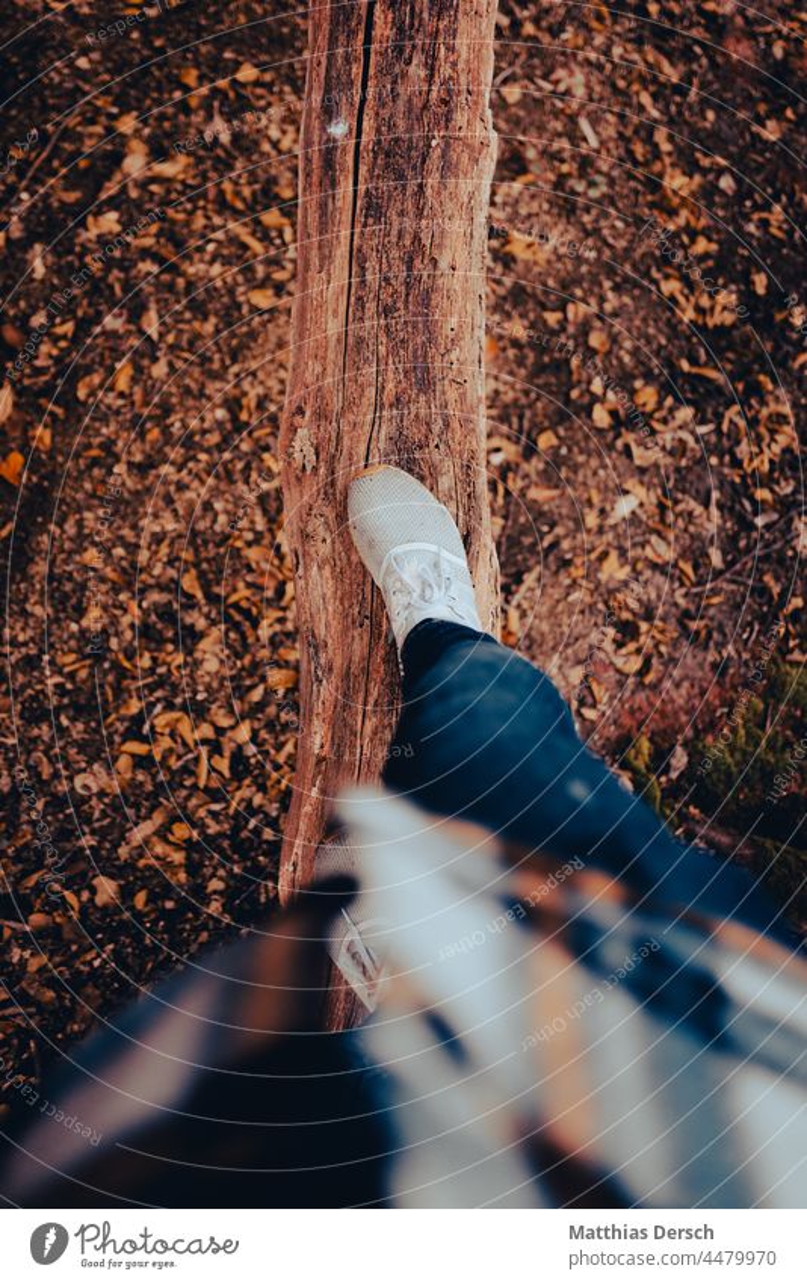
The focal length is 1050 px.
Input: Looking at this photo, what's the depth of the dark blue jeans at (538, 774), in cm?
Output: Its depth is about 104.7 centimeters.
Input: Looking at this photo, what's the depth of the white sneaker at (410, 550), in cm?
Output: Its depth is about 108.9 centimeters.
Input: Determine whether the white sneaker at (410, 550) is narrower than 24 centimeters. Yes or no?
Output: yes
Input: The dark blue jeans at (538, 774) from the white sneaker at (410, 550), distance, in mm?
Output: approx 262 millimeters
